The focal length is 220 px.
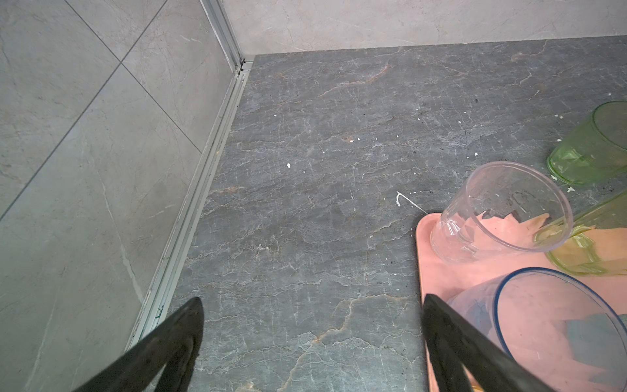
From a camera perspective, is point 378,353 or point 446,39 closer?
point 378,353

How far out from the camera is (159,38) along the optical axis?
1.285 ft

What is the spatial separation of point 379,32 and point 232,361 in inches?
26.48

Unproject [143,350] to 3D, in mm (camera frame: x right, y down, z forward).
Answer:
(-52, 47, 68)

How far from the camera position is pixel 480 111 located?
0.416 m

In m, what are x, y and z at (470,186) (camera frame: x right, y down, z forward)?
(0.159, 0.000, 0.221)

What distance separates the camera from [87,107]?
0.953 feet

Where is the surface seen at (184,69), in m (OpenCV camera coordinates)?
(-0.267, -0.228, 0.454)

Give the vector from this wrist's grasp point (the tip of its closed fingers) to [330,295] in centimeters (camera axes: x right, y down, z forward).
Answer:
(2.5, 9.4, 21.9)

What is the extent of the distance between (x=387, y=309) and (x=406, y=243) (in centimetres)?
9.2

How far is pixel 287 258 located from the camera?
34.3cm

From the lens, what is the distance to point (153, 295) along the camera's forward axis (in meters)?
0.385

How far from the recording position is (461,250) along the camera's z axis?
25.5cm

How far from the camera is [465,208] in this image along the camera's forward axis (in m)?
0.210

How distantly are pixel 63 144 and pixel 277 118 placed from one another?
32.2 cm

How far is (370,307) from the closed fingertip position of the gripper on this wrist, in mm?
244

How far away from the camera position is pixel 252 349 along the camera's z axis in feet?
0.974

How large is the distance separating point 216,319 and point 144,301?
173mm

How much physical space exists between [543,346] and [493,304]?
9.8cm

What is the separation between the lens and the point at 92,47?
11.52 inches

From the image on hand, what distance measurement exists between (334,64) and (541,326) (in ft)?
1.772

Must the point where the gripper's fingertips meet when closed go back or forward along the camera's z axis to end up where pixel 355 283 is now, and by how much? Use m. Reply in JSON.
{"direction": "forward", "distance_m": 0.222}

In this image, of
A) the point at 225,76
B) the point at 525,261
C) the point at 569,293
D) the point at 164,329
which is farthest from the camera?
the point at 225,76

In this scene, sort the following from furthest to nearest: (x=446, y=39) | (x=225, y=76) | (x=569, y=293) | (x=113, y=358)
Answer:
1. (x=225, y=76)
2. (x=446, y=39)
3. (x=113, y=358)
4. (x=569, y=293)

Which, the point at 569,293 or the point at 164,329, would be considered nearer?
the point at 164,329

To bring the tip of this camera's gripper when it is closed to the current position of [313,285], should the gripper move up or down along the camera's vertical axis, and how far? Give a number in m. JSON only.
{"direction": "down", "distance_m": 0.084}

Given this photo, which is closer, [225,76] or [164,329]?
[164,329]
